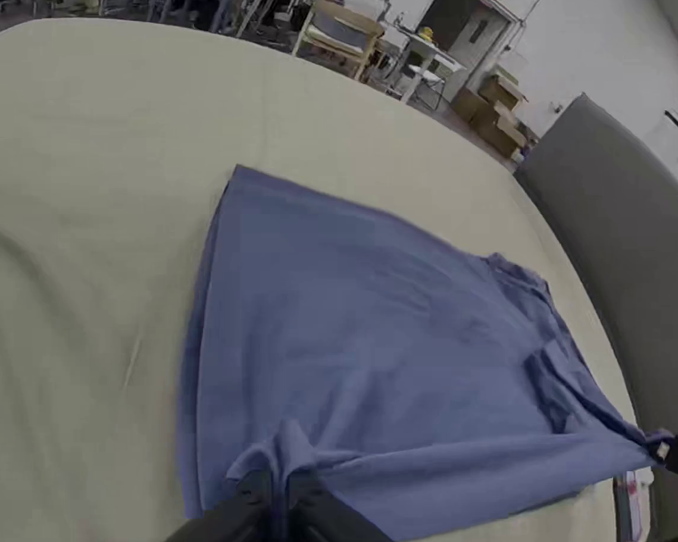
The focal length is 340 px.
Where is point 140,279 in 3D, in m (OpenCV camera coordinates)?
(-0.167, 0.003, 0.255)

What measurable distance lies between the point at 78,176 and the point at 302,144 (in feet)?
1.127

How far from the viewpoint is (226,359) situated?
0.648ft

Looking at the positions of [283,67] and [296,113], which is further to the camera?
[283,67]

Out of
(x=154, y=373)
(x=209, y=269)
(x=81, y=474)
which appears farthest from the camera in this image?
(x=209, y=269)

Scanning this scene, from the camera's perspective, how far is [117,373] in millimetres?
197

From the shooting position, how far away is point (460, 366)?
29.6cm

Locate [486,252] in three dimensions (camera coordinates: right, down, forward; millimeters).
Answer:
(278, -42, 609)

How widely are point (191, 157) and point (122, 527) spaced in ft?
1.321

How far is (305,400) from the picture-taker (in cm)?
19.6

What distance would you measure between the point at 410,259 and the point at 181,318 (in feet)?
0.837

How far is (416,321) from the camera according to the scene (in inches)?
12.31

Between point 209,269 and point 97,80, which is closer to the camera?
point 209,269

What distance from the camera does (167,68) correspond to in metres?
0.566

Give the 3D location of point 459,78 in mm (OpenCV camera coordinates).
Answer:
(2428, -3767, 5777)

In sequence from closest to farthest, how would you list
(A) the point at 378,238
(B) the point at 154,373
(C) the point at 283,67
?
(B) the point at 154,373, (A) the point at 378,238, (C) the point at 283,67

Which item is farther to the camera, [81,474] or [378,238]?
[378,238]

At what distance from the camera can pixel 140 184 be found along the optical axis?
32.4cm

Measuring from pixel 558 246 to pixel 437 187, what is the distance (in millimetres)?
603

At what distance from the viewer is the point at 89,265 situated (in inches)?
9.37

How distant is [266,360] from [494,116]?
5.845 m

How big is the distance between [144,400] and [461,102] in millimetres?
6527

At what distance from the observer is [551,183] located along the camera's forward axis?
46.84 inches
